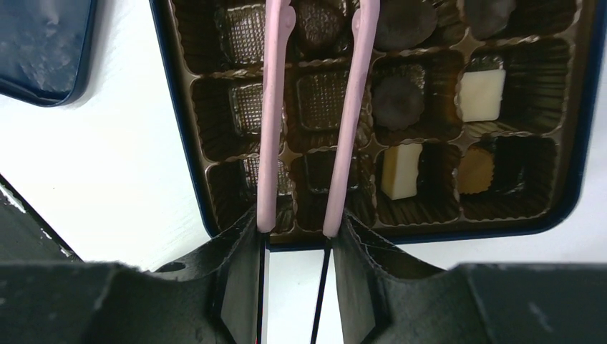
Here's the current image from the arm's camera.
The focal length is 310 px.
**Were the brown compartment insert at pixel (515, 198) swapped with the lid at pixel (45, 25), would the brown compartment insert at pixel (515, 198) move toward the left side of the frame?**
yes

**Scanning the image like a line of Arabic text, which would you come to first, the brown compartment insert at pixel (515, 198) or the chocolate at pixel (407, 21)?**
the brown compartment insert

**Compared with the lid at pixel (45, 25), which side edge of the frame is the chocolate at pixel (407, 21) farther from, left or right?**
left

